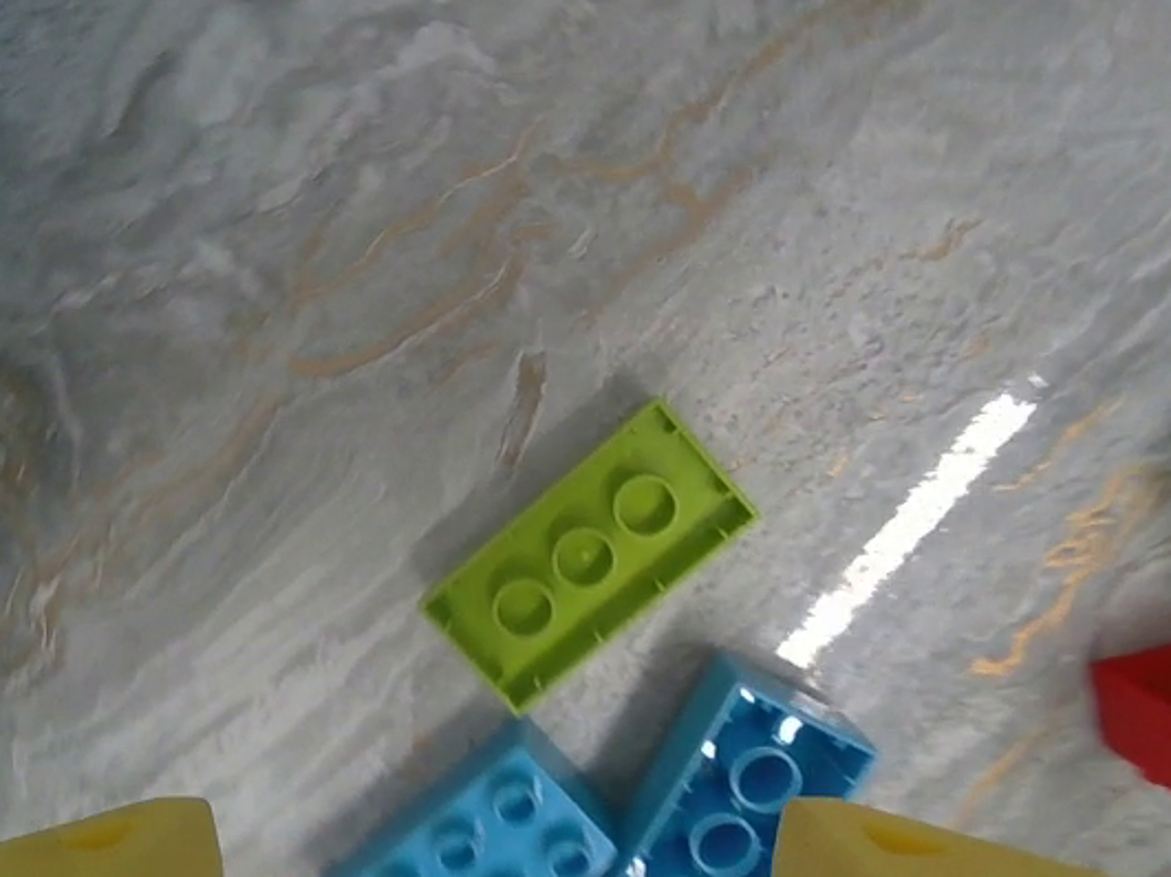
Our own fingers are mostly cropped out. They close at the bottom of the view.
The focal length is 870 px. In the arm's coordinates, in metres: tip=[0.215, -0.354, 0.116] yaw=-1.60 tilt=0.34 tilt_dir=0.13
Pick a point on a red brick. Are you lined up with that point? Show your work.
Red brick: at (1139, 706)
Spot straight below the gripper: (519, 642)
Gap right in the image ≈ 0.123 m
Gap up in the image ≈ -0.011 m
Image right, in the arm's axes = (cos(yaw), sin(yaw)) = (cos(-1.60), sin(-1.60)) = (-0.029, -1.000)
Image up, in the arm's axes = (-sin(yaw), cos(yaw)) = (1.000, -0.029)
Move = gap right × image right + gap up × image up = 0.123 × (-0.029, -1.000) + (-0.011) × (1.000, -0.029) = (-0.015, -0.123) m
New position = tip + move = (0.215, -0.354) + (-0.015, -0.123) = (0.200, -0.477) m
Distance to move = √((-0.015)² + (-0.123)²) = 0.124 m
Lined up (within 0.02 m)? 0.124 ≥ 0.02, so no
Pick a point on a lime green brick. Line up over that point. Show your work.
Lime green brick: at (587, 554)
Spot straight below the gripper: (519, 642)
Gap right in the image ≈ 0.014 m
Gap up in the image ≈ 0.018 m
Image right, in the arm's axes = (cos(yaw), sin(yaw)) = (cos(-1.60), sin(-1.60)) = (-0.029, -1.000)
Image up, in the arm's axes = (-sin(yaw), cos(yaw)) = (1.000, -0.029)
Move = gap right × image right + gap up × image up = 0.014 × (-0.029, -1.000) + 0.018 × (1.000, -0.029) = (0.018, -0.015) m
New position = tip + move = (0.215, -0.354) + (0.018, -0.015) = (0.233, -0.369) m
Distance to move = √(0.018² + (-0.015)²) = 0.023 m
Lined up before the move (within 0.02 m)? 0.023 ≥ 0.02, so no
